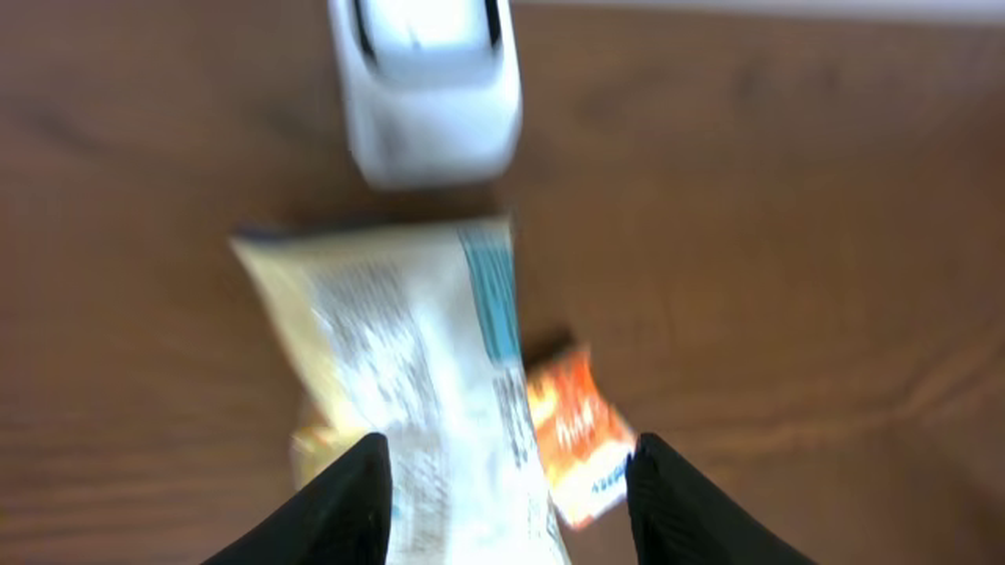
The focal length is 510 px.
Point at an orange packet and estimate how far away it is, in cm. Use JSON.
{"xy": [584, 433], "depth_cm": 24.6}
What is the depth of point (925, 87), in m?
0.45
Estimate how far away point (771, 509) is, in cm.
29.6
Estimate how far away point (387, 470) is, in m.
0.09
